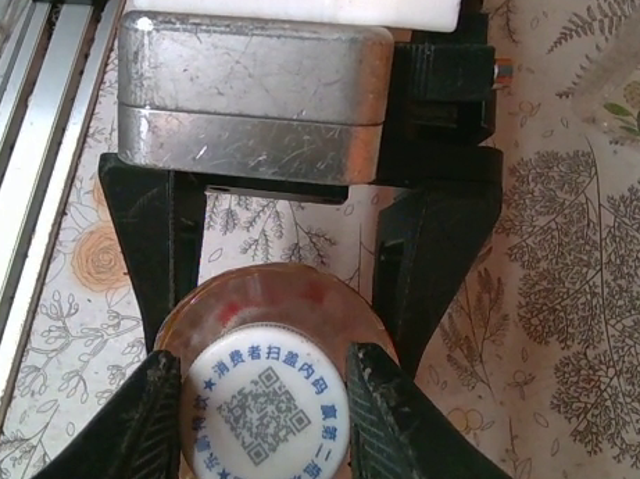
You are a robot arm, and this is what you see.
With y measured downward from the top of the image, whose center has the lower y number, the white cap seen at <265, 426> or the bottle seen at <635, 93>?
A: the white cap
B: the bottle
B
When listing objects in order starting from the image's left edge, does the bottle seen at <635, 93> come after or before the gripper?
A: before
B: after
B
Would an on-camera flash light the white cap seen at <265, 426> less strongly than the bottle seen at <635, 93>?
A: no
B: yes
A
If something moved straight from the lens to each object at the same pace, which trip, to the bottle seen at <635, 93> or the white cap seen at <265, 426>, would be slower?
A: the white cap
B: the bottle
B
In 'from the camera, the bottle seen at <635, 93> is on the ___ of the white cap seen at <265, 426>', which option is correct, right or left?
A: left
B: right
B
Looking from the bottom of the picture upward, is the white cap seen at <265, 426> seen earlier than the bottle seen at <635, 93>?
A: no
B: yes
B
